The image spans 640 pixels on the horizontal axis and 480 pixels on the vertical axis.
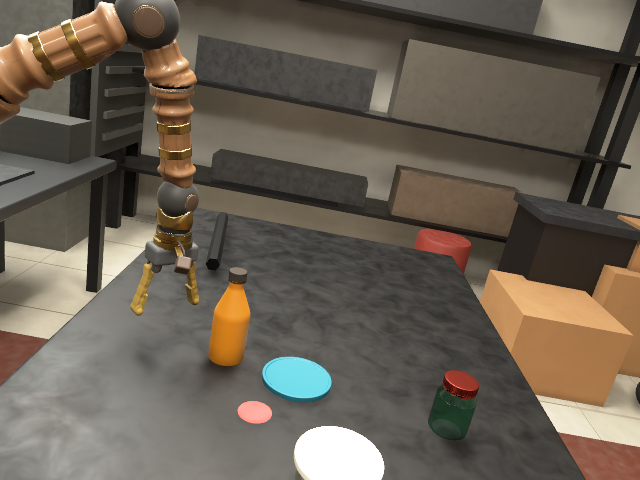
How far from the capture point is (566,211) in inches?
120.21

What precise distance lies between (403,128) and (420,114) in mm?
426

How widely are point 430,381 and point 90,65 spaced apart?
0.822 m

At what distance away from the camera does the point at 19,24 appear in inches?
110.23

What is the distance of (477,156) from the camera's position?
390.4 centimetres

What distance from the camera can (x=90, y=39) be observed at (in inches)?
29.06

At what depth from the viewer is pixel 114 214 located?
3697 millimetres

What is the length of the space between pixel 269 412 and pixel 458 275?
98.4 centimetres

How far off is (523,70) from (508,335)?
1.742m

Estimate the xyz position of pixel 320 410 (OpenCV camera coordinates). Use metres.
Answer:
(0.001, 0.290, 0.886)

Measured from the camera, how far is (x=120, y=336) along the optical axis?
0.984m

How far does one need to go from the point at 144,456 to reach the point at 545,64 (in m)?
3.814

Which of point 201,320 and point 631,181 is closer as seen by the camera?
point 201,320

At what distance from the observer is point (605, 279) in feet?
9.655

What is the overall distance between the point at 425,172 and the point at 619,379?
1779 mm

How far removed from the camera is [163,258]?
3.044 feet

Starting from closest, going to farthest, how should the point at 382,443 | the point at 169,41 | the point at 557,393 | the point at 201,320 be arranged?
the point at 169,41, the point at 382,443, the point at 201,320, the point at 557,393

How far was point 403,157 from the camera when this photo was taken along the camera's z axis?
3926 mm

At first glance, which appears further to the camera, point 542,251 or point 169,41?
point 542,251

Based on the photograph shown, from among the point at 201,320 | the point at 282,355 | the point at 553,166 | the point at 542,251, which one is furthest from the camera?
the point at 553,166

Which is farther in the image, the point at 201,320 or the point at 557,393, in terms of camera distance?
the point at 557,393

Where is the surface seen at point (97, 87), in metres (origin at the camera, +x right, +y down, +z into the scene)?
(-1.268, -0.869, 2.967)

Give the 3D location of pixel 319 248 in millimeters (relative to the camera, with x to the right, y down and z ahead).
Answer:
(-2, 27, 1662)
